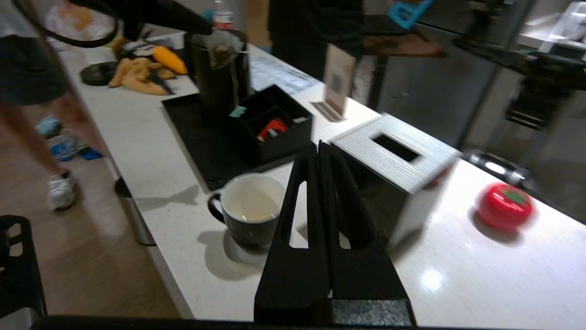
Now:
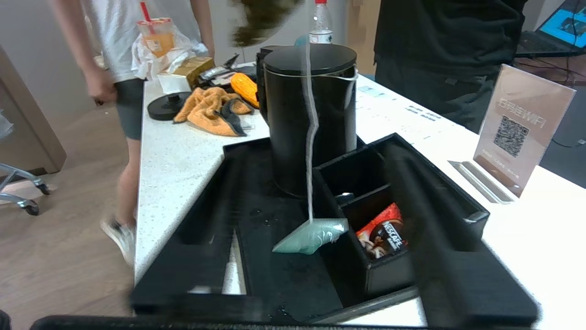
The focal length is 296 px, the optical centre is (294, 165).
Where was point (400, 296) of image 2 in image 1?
[278, 162]
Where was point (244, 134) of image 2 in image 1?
[173, 93]
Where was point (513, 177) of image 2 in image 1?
[339, 106]
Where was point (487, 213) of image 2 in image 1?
[312, 115]
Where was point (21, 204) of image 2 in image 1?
out of view
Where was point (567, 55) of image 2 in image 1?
[397, 35]
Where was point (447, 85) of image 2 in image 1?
[317, 55]
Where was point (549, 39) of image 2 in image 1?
[390, 22]
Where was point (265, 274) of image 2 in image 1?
[207, 164]
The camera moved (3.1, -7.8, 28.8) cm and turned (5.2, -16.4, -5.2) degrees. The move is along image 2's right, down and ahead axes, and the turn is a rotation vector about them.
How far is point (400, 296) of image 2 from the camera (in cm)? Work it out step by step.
Same point in image 1: (278, 162)
Lens distortion: small
Corrected for the turn = (278, 162) rotated by (-5.2, 16.4, 5.2) degrees = (363, 192)
Shift in y = 192 − 296 = -104 px
Pixels from centre = 192 − 165 = 27 px
Depth = (focal length × move down − pixels from centre × move ahead) / shift = (296 × (-7.8) − 27 × 28.8) / (-104) = (-2308.8 − 777.6) / (-104) = -3086.4 / (-104) = 29.7 cm
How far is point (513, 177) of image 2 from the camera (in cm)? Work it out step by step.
Same point in image 1: (339, 106)
Lens distortion: small
Corrected for the turn = (339, 106) rotated by (-5.2, 16.4, 5.2) degrees = (435, 138)
Shift in x = 435 − 513 = -78 px
Pixels from centre = 435 − 294 = 141 px
Depth = (focal length × move right − pixels from centre × move ahead) / shift = (296 × 3.1 − 141 × 28.8) / (-78) = (917.6 − 4060.8) / (-78) = -3143.2 / (-78) = 40.3 cm
